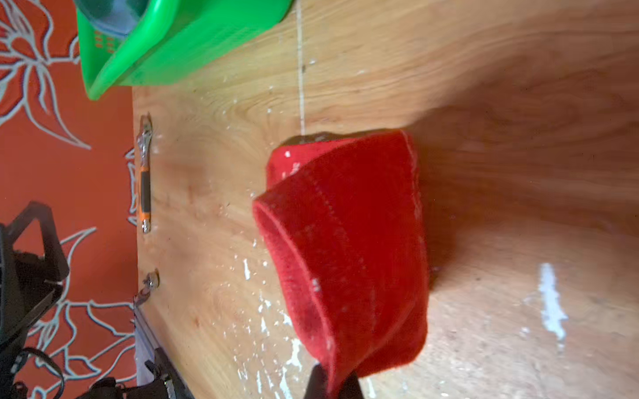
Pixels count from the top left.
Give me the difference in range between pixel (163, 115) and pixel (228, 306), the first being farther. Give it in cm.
Roughly 15.9 centimeters farther from the camera.
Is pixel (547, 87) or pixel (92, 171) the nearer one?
That's pixel (547, 87).
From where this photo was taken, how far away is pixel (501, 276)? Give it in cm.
Its depth is about 12.9 centimeters.
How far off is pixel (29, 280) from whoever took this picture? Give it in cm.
28.4 centimeters, roughly.
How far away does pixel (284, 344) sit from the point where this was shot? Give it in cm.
Close to 26.0 centimeters.
